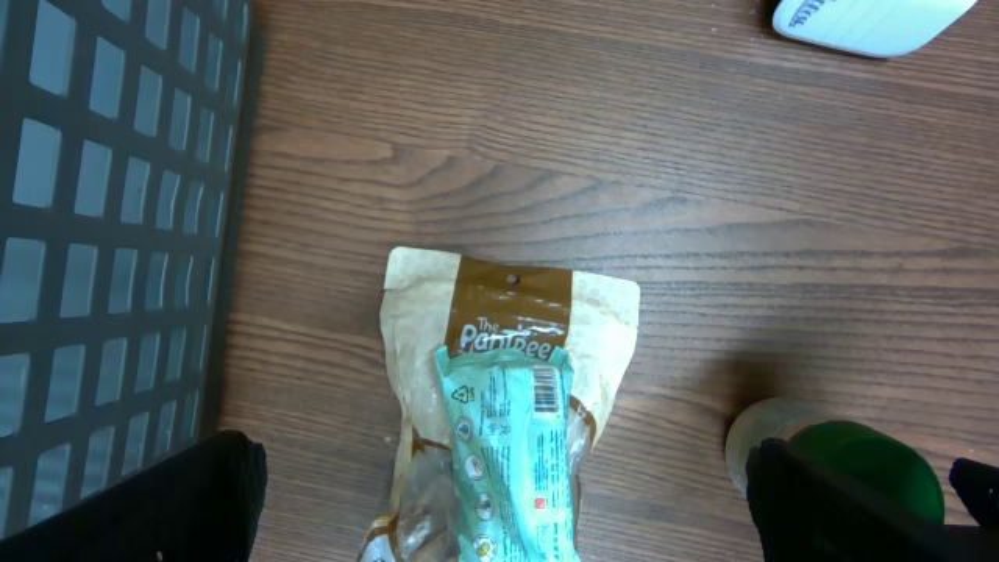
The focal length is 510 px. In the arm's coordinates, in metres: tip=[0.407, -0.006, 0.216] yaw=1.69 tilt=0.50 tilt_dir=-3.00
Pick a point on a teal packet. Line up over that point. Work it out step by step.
Teal packet: pixel (504, 387)
Where the gripper would land: (501, 358)
Gap right in the picture ≈ 0.002 m
Gap up in the picture ≈ -0.015 m
Picture right, in the arm's axes = (cos(yaw), sin(yaw)) = (cos(1.69), sin(1.69)) = (-0.119, 0.993)
Picture up, in the arm's axes = (-sin(yaw), cos(yaw)) = (-0.993, -0.119)
Move = gap right · picture right + gap up · picture up = 0.002 · (-0.119, 0.993) + (-0.015) · (-0.993, -0.119) = (0.015, 0.004) m
Goal = tip + move = (0.407, -0.006) + (0.015, 0.004) = (0.422, -0.002) m
Distance to move = √(0.015² + 0.004²) = 0.016 m
Lined up to begin with (within 0.02 m)? 0.016 < 0.02, so yes
